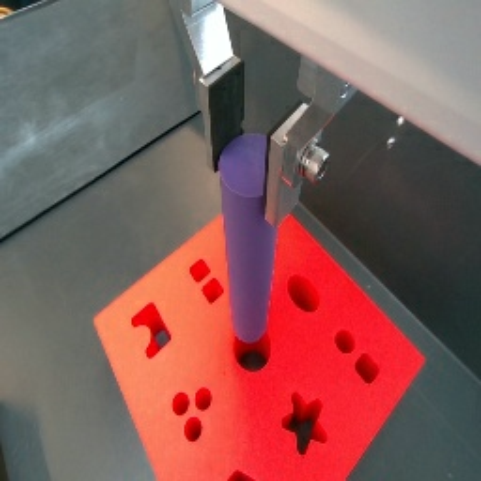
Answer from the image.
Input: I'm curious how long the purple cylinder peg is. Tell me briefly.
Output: At full length, the purple cylinder peg measures close to 5.5 inches.
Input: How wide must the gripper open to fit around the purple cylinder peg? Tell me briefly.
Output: Width-wise, the purple cylinder peg comes in at 1.1 inches.
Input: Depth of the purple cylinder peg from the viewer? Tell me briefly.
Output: The depth of the purple cylinder peg is 6.3 inches.
